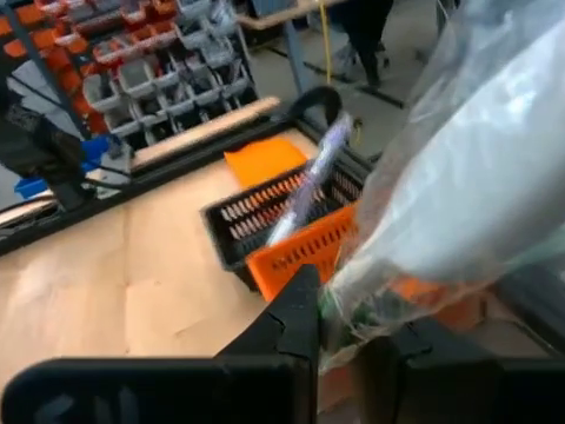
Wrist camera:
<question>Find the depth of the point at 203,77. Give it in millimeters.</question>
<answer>2104 mm</answer>
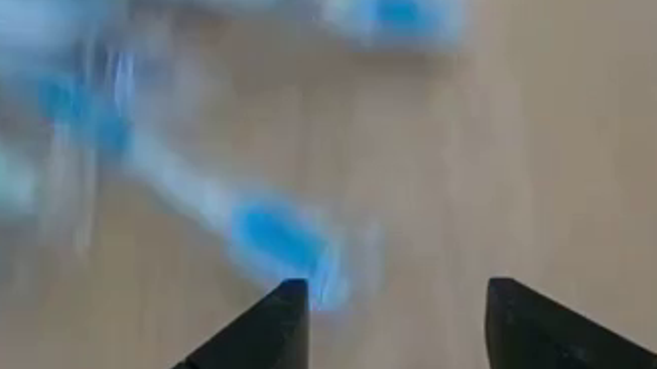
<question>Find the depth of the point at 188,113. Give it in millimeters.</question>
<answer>175 mm</answer>
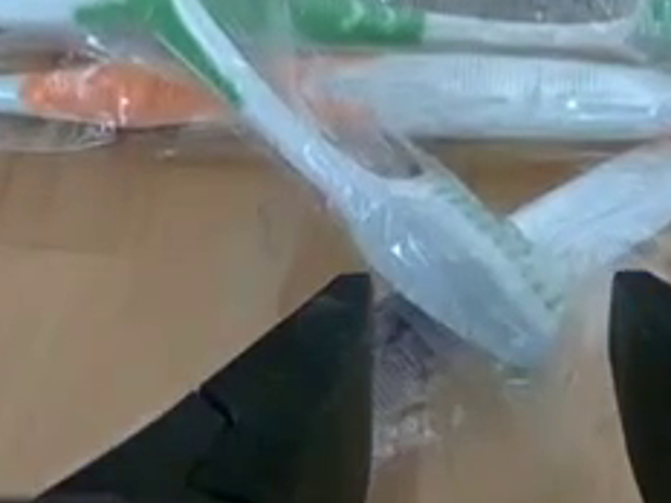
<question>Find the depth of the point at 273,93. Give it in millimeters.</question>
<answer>134 mm</answer>
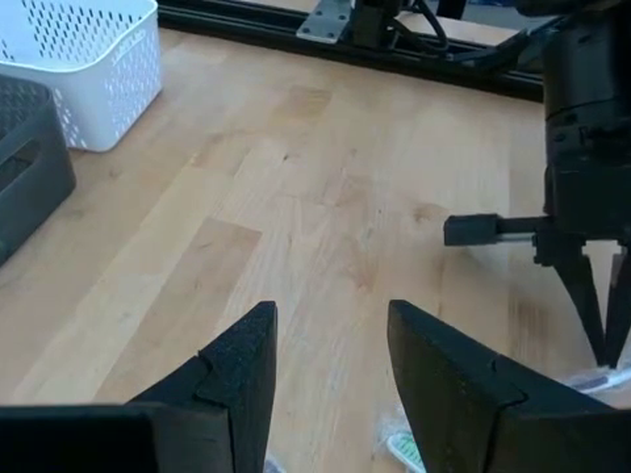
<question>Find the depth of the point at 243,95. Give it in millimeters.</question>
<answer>455 mm</answer>
